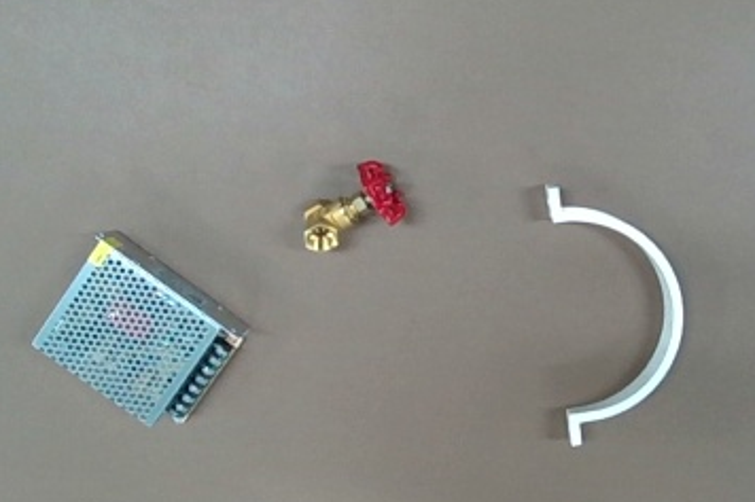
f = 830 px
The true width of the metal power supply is 12.5 cm.
